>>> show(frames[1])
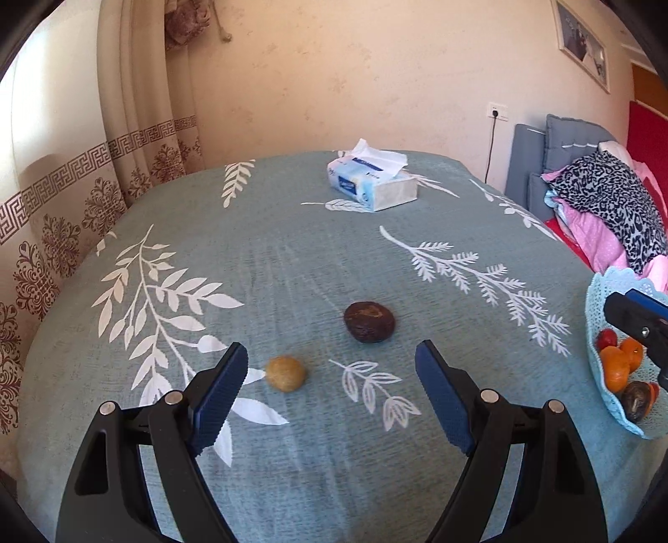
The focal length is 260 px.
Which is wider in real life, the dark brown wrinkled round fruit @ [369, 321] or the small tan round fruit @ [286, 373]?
The dark brown wrinkled round fruit
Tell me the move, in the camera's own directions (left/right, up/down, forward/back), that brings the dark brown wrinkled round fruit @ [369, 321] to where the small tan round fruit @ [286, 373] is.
Left 60 mm; down 30 mm; back 30 mm
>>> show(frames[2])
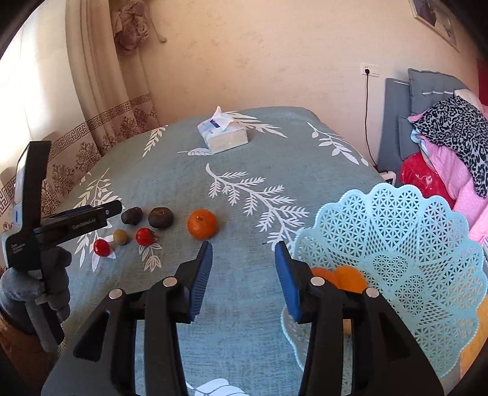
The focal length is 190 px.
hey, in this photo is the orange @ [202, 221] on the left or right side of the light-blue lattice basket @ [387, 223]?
Left
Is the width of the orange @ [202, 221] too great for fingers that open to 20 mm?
Yes
